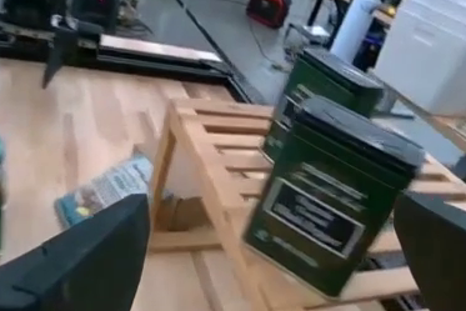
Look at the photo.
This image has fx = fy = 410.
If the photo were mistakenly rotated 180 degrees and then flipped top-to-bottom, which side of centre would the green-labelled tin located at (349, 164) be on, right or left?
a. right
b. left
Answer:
b
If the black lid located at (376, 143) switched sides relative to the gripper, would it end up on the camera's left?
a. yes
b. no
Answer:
a
